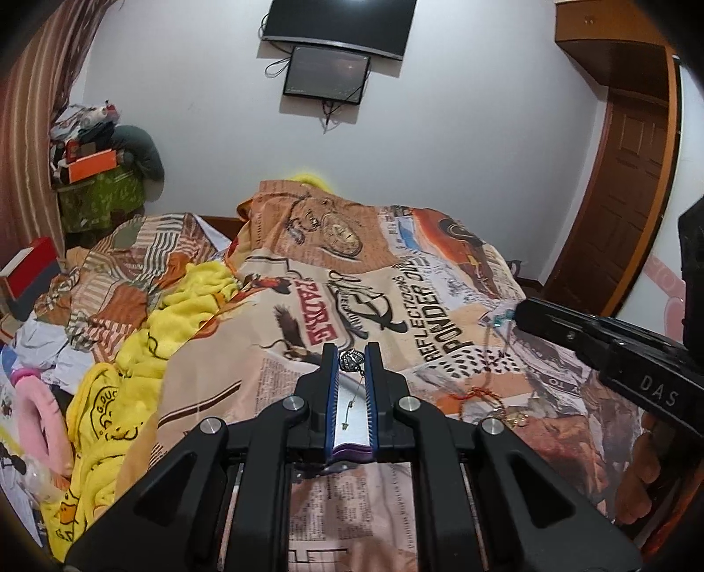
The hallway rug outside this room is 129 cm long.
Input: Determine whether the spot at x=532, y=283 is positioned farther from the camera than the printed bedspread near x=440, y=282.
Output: yes
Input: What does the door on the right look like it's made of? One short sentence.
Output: It looks like it's made of brown wood.
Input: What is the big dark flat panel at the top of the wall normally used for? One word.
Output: Viewing
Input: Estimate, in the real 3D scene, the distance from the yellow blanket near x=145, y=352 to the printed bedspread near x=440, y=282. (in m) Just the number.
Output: 0.55
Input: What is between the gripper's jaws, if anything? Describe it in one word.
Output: Jewelry
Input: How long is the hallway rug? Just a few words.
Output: 129 cm
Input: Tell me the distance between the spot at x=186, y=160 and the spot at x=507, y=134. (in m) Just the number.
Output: 1.96
